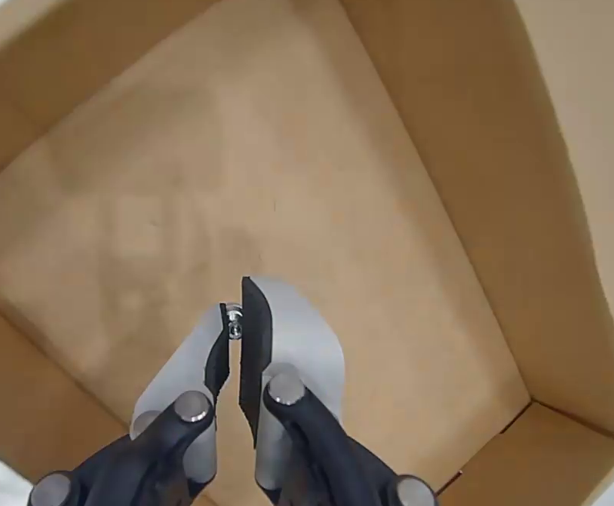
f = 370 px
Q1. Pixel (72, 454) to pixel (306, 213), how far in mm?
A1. About 145 mm.

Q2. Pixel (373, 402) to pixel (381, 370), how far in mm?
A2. About 21 mm.

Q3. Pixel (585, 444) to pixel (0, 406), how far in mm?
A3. About 310 mm.

